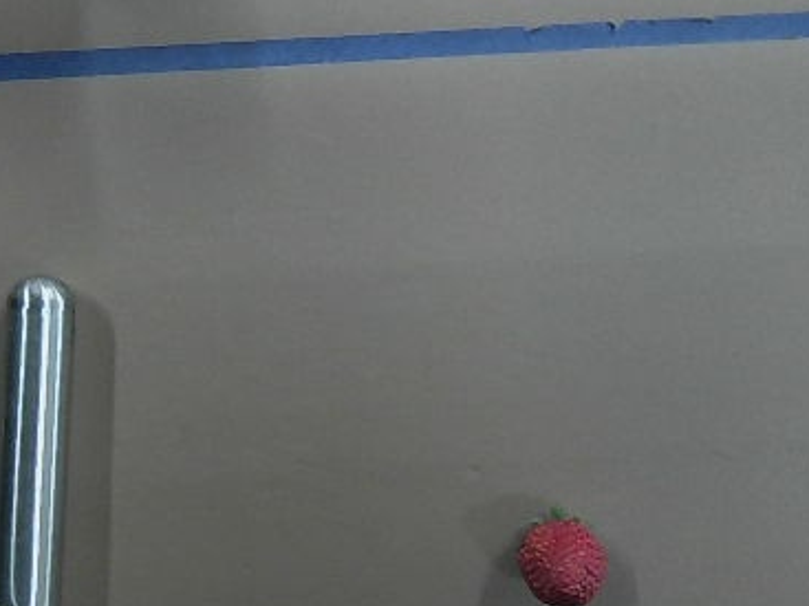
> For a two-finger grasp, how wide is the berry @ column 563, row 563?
3.0 cm.
